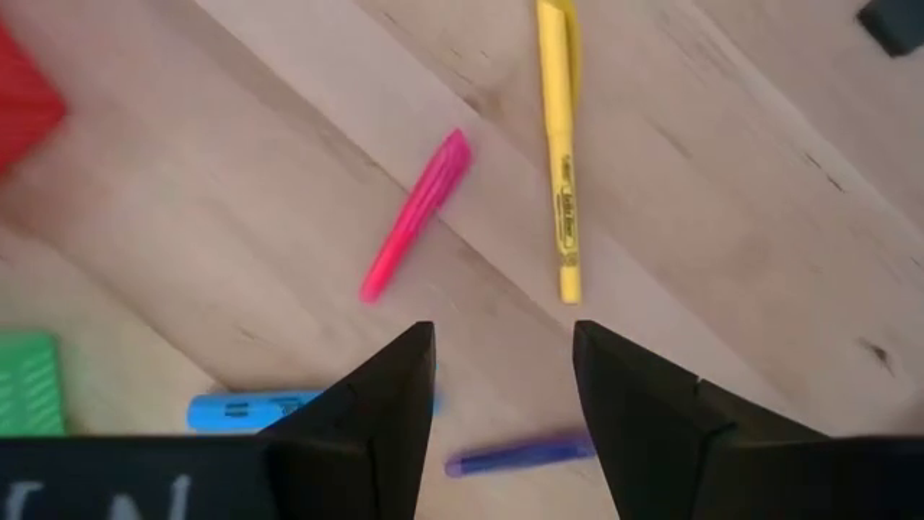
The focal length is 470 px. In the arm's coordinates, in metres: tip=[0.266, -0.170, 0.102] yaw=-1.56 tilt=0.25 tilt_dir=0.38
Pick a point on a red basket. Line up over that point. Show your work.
Red basket: at (31, 100)
Where the gripper would land: (510, 278)
Gap right in the picture ≈ -0.208 m
Gap up in the picture ≈ 0.080 m
Picture right, in the arm's axes = (cos(yaw), sin(yaw)) = (cos(-1.56), sin(-1.56)) = (0.011, -1.000)
Picture up, in the arm's axes = (-sin(yaw), cos(yaw)) = (1.000, 0.011)
Move = gap right * picture right + gap up * picture up = -0.208 * (0.011, -1.000) + 0.080 * (1.000, 0.011) = (0.078, 0.209) m
Target = tip + move = (0.266, -0.170) + (0.078, 0.209) = (0.344, 0.039) m
Distance to move = sqrt(0.078^2 + 0.209^2) = 0.223 m
Lined up before moving (within 0.02 m)? 0.223 >= 0.02, so no
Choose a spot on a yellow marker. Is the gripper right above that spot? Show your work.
Yellow marker: at (559, 45)
Where the gripper would land: (510, 278)
Gap right in the picture ≈ 0.019 m
Gap up in the picture ≈ 0.099 m
Picture right, in the arm's axes = (cos(yaw), sin(yaw)) = (cos(-1.56), sin(-1.56)) = (0.011, -1.000)
Picture up, in the arm's axes = (-sin(yaw), cos(yaw)) = (1.000, 0.011)
Move = gap right * picture right + gap up * picture up = 0.019 * (0.011, -1.000) + 0.099 * (1.000, 0.011) = (0.099, -0.018) m
Target = tip + move = (0.266, -0.170) + (0.099, -0.018) = (0.365, -0.188) m
Distance to move = sqrt(0.099^2 + (-0.018)^2) = 0.101 m
Lined up (within 0.02 m)? 0.101 >= 0.02, so no
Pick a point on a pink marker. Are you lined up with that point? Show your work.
Pink marker: at (451, 163)
Where the gripper would land: (510, 278)
Gap right in the picture ≈ -0.026 m
Gap up in the picture ≈ 0.052 m
Picture right, in the arm's axes = (cos(yaw), sin(yaw)) = (cos(-1.56), sin(-1.56)) = (0.011, -1.000)
Picture up, in the arm's axes = (-sin(yaw), cos(yaw)) = (1.000, 0.011)
Move = gap right * picture right + gap up * picture up = -0.026 * (0.011, -1.000) + 0.052 * (1.000, 0.011) = (0.052, 0.027) m
Target = tip + move = (0.266, -0.170) + (0.052, 0.027) = (0.318, -0.143) m
Distance to move = sqrt(0.052^2 + 0.027^2) = 0.059 m
Lined up (within 0.02 m)? 0.059 >= 0.02, so no
